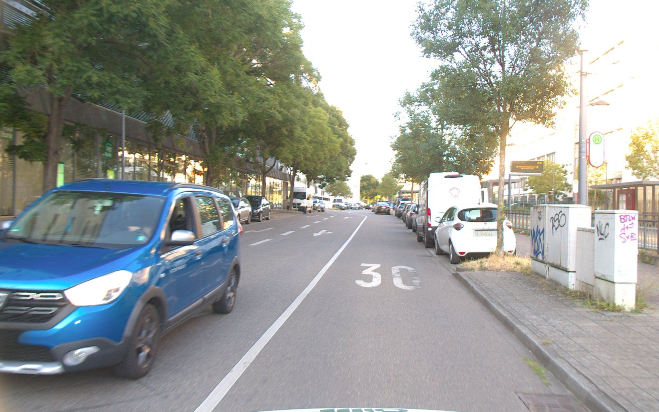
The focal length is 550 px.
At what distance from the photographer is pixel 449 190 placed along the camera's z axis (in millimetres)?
19323

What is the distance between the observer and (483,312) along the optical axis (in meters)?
8.58

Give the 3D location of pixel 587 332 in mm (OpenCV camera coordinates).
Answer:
(3082, 1509, 6776)

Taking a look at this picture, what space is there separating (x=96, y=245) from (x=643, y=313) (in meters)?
7.08

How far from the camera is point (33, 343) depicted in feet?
13.2

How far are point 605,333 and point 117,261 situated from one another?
220 inches

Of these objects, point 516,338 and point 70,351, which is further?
point 516,338

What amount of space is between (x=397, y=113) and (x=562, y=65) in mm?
14826

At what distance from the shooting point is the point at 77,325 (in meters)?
4.12

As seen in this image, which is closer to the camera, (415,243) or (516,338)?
(516,338)

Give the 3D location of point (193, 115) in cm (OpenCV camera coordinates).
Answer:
(-398, -232, 1555)

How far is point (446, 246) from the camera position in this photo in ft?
53.0

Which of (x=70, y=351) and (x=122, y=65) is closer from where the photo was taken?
(x=70, y=351)

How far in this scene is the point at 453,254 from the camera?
1492 cm

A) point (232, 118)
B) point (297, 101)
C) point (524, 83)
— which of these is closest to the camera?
point (524, 83)

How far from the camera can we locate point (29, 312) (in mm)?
4067

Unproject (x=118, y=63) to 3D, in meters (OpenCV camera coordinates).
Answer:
(-4.69, -2.88, 12.00)

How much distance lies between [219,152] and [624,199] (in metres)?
29.7

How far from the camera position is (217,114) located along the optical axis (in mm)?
14097

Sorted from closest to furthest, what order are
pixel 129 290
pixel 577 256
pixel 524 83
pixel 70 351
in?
1. pixel 70 351
2. pixel 129 290
3. pixel 577 256
4. pixel 524 83

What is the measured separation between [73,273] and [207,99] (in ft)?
27.9

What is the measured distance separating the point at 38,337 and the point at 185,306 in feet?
5.45

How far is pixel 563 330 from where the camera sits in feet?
22.5
